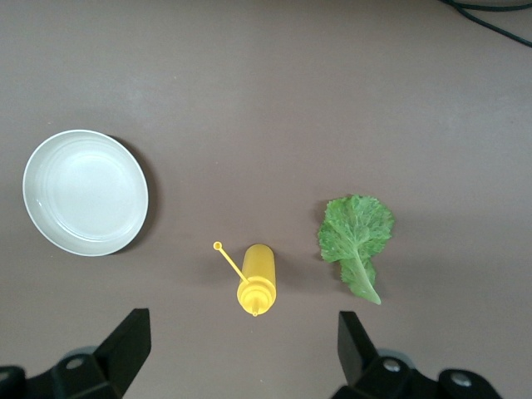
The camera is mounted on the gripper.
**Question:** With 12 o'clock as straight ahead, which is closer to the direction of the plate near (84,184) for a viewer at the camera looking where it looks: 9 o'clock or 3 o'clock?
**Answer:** 9 o'clock

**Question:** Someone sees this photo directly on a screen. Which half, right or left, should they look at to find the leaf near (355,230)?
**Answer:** right

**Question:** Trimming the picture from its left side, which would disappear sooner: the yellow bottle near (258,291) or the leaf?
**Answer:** the yellow bottle

